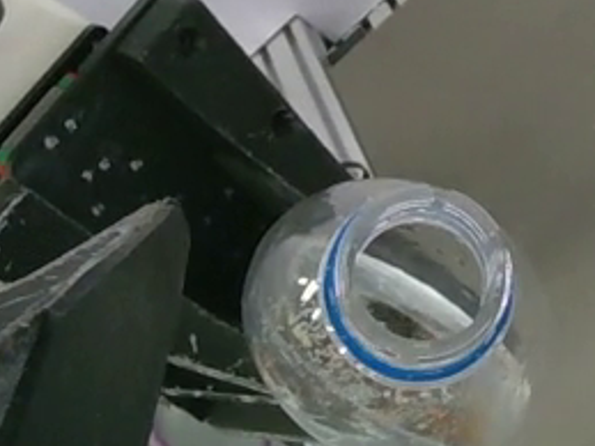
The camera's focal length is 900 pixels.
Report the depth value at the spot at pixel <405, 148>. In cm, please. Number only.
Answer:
65.9
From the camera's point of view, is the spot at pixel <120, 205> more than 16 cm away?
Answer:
yep
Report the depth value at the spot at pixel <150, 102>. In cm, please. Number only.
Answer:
23.0
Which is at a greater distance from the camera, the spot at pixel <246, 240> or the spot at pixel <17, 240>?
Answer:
spot at pixel <246, 240>
